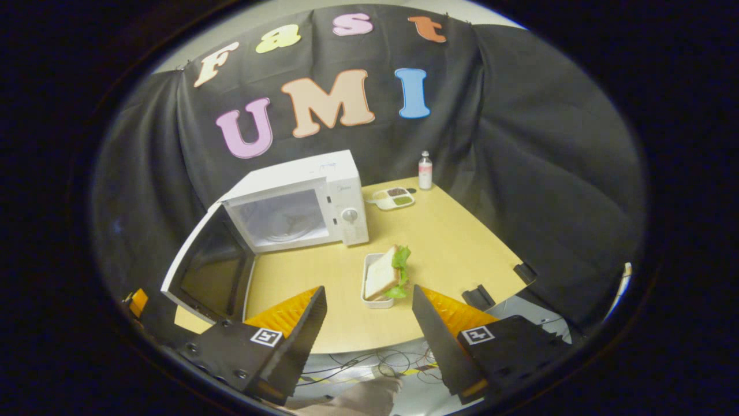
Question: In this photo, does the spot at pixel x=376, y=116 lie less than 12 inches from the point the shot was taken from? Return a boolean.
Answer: False

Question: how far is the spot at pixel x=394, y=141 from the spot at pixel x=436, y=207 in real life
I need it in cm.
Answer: Approximately 39.3 centimeters.

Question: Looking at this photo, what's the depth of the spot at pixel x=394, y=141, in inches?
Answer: Approximately 31.2 inches.

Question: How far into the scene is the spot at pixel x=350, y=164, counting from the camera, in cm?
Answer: Its depth is about 51.0 centimeters.

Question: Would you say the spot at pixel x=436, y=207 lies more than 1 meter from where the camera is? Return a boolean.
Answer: False

